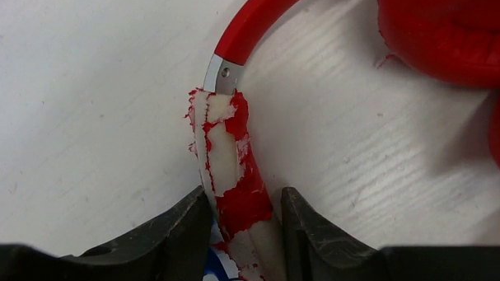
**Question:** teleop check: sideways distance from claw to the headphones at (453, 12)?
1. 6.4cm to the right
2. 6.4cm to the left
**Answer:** 1

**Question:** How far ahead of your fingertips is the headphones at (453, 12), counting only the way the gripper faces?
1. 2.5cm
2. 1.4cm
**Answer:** 2

